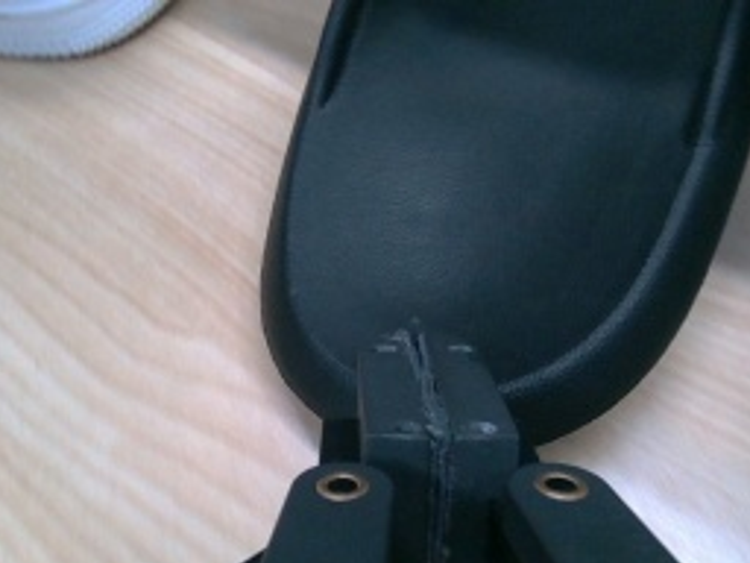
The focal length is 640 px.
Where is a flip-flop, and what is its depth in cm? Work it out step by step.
Position in the image: (520, 142)
Opposite edges: (282, 179), (722, 228)
Span in the image = √((722 - 282)² + (228 - 179)²) = 443 px
Real span ≈ 8.4 cm
Distance = focal length × real span / span in the image = 640 × 8.4 / 443 = 12.1 cm
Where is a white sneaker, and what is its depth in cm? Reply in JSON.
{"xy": [60, 39], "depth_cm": 21.6}
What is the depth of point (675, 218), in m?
0.100
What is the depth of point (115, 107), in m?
0.206
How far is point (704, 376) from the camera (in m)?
0.127
